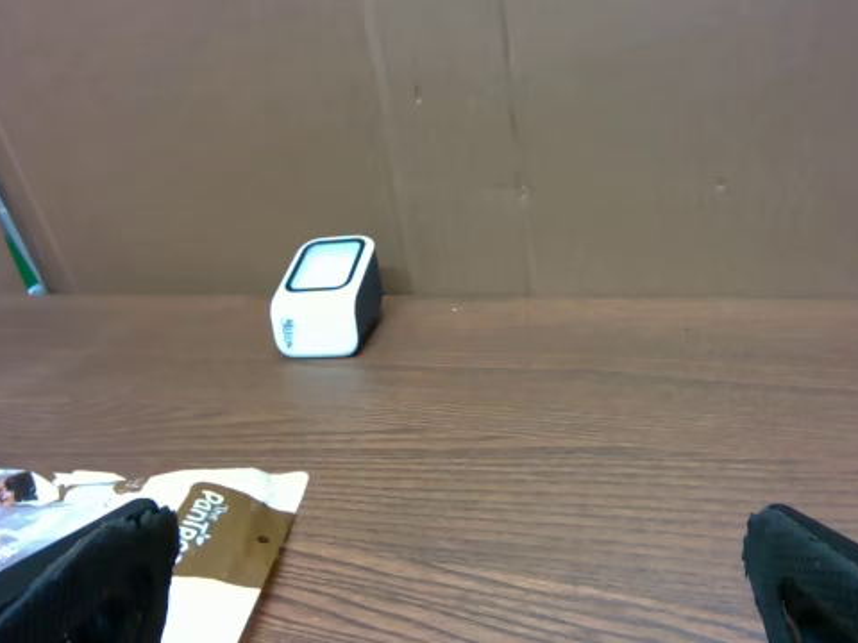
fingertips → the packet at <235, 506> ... 0.305 m
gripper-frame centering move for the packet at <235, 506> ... 0.147 m left, then 0.178 m down
